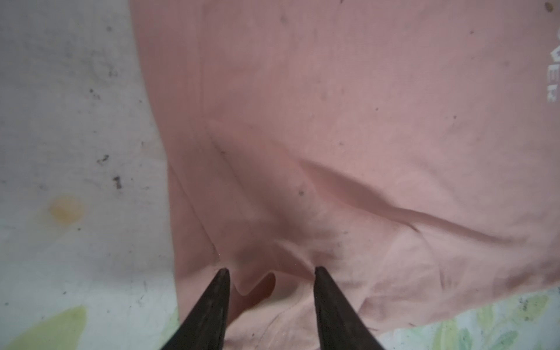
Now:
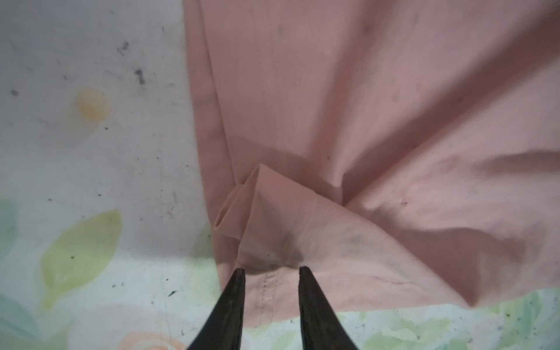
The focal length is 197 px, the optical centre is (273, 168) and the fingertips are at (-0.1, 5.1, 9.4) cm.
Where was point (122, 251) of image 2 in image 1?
[84, 348]
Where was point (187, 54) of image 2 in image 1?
[165, 162]
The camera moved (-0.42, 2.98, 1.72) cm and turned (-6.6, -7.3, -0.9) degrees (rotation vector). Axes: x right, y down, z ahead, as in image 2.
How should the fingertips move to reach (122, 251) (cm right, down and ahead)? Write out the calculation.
In image 1: (84, 348)
Lens distortion: small, but non-square pixels can throw off triangulation
Depth ≈ 10.0 cm
Right of the camera ≈ -7.6 cm
Down from the camera ≈ 4.0 cm
Offset = (right, down, depth) - fingertips = (-7.6, 4.0, 10.0) - (-0.1, 5.1, 9.4) = (-7.5, -1.1, 0.6) cm
Between the fingers? no
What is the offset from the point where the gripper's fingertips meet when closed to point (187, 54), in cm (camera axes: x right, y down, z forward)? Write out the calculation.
In image 1: (165, 162)
Lens distortion: small, but non-square pixels can throw off triangulation
Depth ≈ 8.1 cm
Right of the camera ≈ -3.5 cm
Down from the camera ≈ -4.4 cm
Offset = (right, down, depth) - fingertips = (-3.5, -4.4, 8.1) - (-0.1, 5.1, 9.4) = (-3.4, -9.5, -1.3) cm
Between the fingers? no
